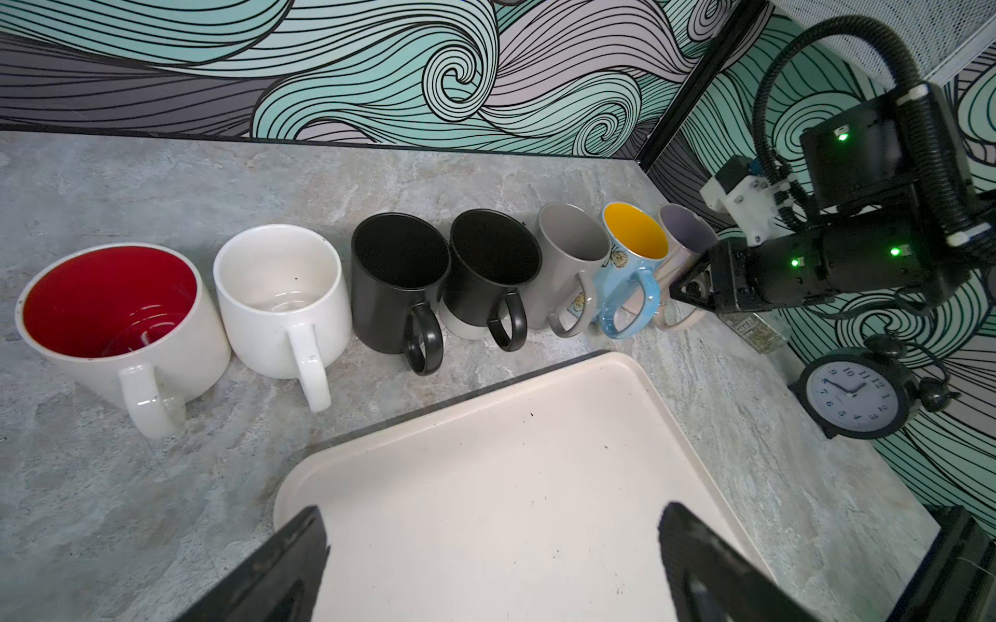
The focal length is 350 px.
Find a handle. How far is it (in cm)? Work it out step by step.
Position in the image: (313, 377)
Edge pixels: (299, 324), (321, 410)
Size in pixels = √((321 − 299)² + (410 − 324)²) = 89 px
True size ≈ 6.3 cm
Depth = focal length × true size ÷ size in pixels = 350 × 6.3 ÷ 89 = 24.8 cm
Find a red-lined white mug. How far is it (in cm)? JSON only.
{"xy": [115, 312], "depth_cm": 24.9}
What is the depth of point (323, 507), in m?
0.255
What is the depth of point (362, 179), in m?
0.457
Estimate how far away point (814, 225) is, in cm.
29.5
